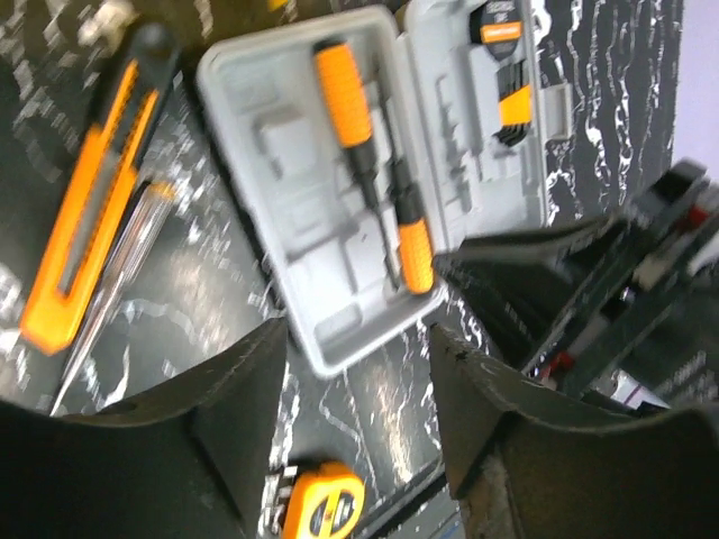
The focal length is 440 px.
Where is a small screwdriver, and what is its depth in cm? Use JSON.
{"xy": [340, 81], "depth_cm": 24.3}
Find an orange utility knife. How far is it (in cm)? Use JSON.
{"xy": [136, 83], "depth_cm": 19.5}
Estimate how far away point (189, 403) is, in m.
0.08
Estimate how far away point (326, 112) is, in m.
0.26
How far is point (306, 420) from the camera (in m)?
0.31
